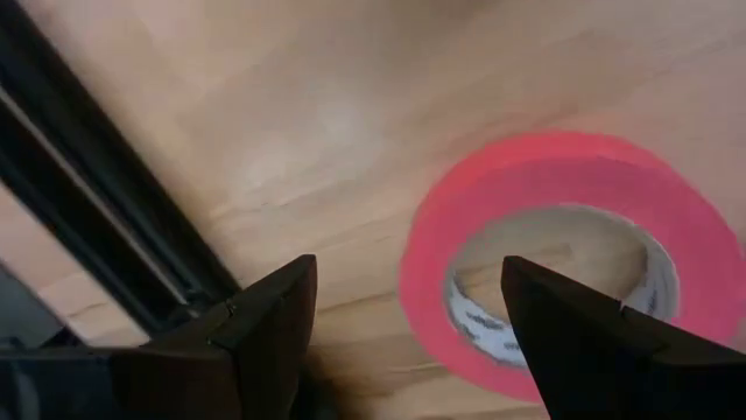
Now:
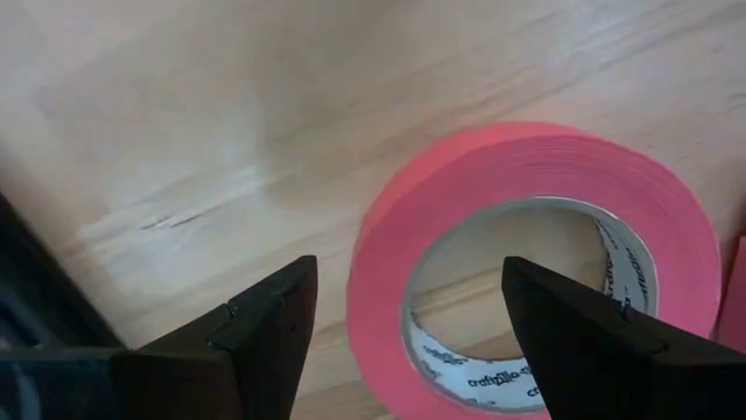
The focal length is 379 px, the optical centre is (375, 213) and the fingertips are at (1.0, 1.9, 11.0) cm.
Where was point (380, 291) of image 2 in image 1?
[425, 272]
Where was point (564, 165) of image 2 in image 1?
[583, 181]
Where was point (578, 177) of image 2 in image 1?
[596, 192]
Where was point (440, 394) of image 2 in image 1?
[476, 353]
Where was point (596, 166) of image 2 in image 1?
[613, 182]
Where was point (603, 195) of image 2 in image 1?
[621, 206]
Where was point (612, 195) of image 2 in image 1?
[630, 206]
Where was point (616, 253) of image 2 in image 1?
[648, 249]
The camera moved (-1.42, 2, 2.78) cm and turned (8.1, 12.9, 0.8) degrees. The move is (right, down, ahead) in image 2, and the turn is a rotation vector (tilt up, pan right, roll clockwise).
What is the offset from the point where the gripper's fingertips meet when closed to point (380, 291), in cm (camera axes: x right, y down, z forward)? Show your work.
Same point in image 1: (425, 272)
Lens distortion: small
With the camera's turn undone = (425, 272) rotated by (-8.1, -12.9, -0.8) degrees = (341, 328)
Disparity in x = 341 - 380 = -39 px
Pixels from centre = 341 - 375 = -34 px
Depth = (focal length * move right - pixels from centre * move ahead) / disparity = (379 * (-1.42) - (-34) * 2.78) / (-39) = (-538.18 - (-94.52)) / (-39) = -443.66 / (-39) = 11.4 cm
Right of the camera = (x - centre x) * depth / focal length = (380 - 375) * 11.4 / 379 = 0.2 cm
Down from the camera = (y - centre y) * depth / focal length = (291 - 213) * 11.4 / 379 = 2.3 cm
Offset = (right, down, depth) - fingertips = (0.2, 2.3, 11.4) - (1.0, 1.9, 11.0) = (-0.8, 0.4, 0.4) cm
Would the fingertips close on that exact spot? yes
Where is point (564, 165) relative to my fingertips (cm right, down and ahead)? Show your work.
Same point in image 1: (583, 181)
Lens distortion: small
With the camera's turn undone = (583, 181) rotated by (-8.1, -12.9, -0.8) degrees = (482, 233)
Disparity in x = 482 - 564 = -82 px
Pixels from centre = 482 - 375 = 107 px
Depth = (focal length * move right - pixels from centre * move ahead) / disparity = (379 * (-1.42) - 107 * 2.78) / (-82) = (-538.18 - 297.46) / (-82) = -835.64 / (-82) = 10.2 cm
Right of the camera = (x - centre x) * depth / focal length = (564 - 375) * 10.2 / 379 = 5.1 cm
Down from the camera = (y - centre y) * depth / focal length = (165 - 213) * 10.2 / 379 = -1.3 cm
Offset = (right, down, depth) - fingertips = (5.1, -1.3, 10.2) - (1.0, 1.9, 11.0) = (4.1, -3.2, -0.8) cm
Would the fingertips close on that exact spot? no
